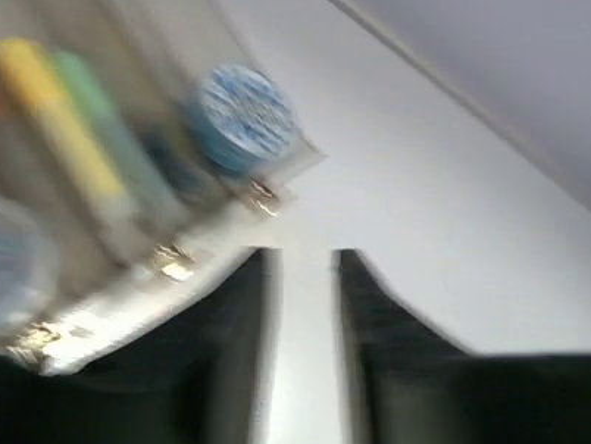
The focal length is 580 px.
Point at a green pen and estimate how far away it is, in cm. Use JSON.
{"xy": [166, 212], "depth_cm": 33.2}
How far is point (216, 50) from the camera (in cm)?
43.5
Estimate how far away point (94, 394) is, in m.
0.043
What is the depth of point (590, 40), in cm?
62.8
